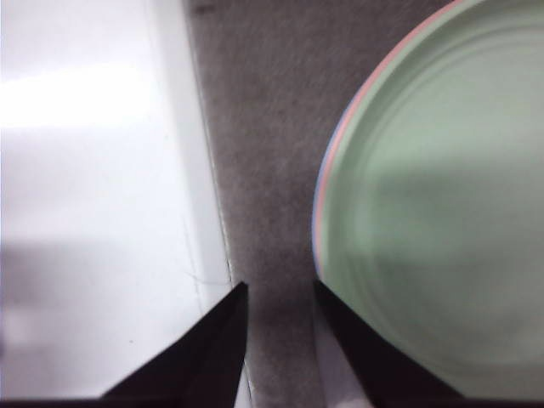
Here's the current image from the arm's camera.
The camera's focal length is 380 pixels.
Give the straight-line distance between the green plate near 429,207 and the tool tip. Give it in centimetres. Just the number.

10.3

